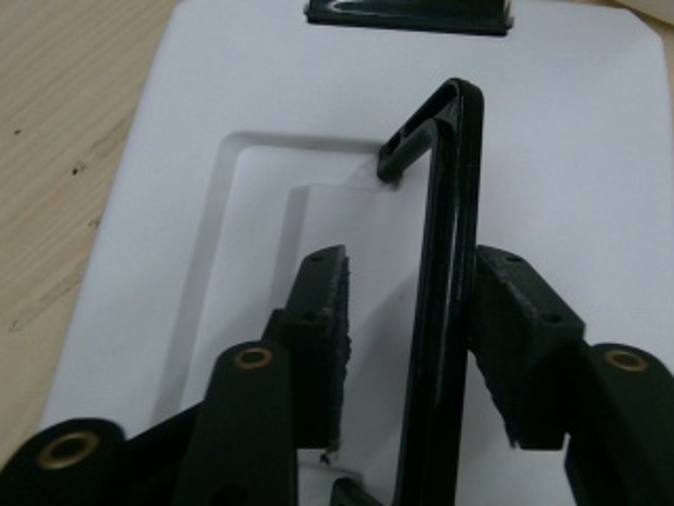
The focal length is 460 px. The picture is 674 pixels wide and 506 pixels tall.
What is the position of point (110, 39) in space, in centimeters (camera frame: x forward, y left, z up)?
(20.5, 9.8, 9.3)

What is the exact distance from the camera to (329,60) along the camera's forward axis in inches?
6.11

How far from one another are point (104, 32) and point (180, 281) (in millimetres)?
134

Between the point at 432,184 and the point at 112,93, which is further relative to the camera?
the point at 112,93

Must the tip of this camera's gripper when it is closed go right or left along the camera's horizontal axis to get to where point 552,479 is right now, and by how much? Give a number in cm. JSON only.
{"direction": "right", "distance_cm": 3.2}

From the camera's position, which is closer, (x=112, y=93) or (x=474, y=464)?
(x=474, y=464)

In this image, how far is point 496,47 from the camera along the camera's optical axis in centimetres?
14.9

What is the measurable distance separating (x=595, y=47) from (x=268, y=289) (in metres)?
0.133

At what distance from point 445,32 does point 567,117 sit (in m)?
0.050

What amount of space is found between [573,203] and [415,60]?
70 millimetres

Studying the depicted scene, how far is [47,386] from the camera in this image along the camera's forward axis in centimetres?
16.7

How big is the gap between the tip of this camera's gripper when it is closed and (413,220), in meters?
0.031

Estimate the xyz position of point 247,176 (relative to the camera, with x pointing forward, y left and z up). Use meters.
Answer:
(0.154, 0.029, 0.025)

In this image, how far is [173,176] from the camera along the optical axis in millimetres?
153

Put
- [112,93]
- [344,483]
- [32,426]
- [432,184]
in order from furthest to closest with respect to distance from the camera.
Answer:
[112,93]
[32,426]
[344,483]
[432,184]

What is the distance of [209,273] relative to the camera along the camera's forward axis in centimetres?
14.8

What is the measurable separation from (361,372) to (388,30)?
11.3cm

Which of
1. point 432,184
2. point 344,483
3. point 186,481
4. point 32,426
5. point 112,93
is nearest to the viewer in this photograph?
point 186,481

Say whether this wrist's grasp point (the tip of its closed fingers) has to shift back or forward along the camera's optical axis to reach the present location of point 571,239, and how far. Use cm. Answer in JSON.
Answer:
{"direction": "forward", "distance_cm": 1.9}

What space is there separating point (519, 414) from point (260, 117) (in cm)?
12.1

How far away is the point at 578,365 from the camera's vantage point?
0.068 m

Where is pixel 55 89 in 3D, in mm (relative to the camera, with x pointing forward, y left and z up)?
(202, 119, 69)

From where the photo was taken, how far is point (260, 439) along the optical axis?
5.6 centimetres

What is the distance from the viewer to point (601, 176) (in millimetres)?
135

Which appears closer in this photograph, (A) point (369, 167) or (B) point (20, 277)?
(A) point (369, 167)

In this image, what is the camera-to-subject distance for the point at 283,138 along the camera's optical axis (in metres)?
0.152

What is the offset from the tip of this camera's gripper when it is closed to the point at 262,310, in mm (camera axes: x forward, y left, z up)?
(30, 41, -10)
